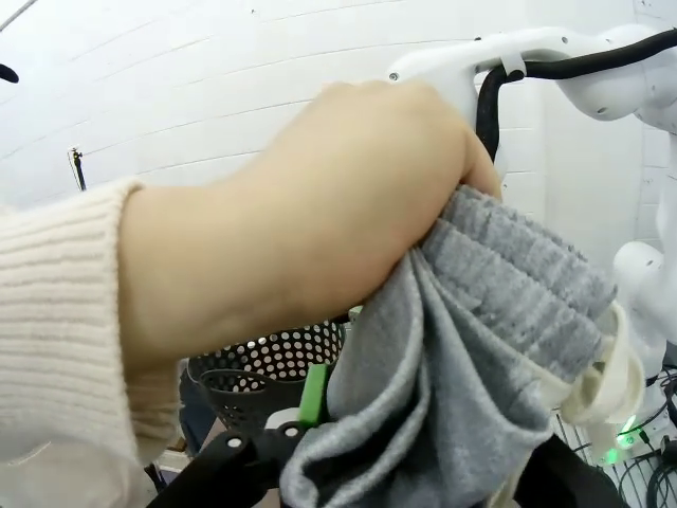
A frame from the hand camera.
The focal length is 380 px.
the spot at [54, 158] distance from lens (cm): 177
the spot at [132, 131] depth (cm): 167
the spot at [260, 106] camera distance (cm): 156
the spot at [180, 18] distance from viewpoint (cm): 141
